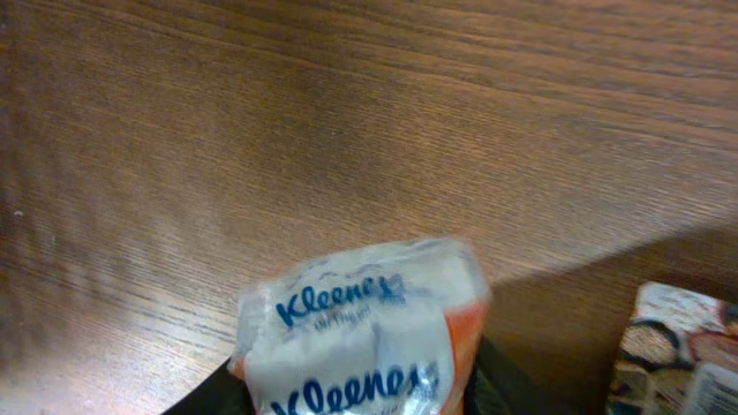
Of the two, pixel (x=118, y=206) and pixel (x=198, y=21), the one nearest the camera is pixel (x=198, y=21).
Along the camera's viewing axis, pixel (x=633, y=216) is 14.4 cm out.
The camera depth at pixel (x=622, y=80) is 13.5 cm.
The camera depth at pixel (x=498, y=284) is 16.5 cm.
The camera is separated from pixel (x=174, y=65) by 18.3 cm.
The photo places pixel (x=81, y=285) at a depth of 23.5 cm.
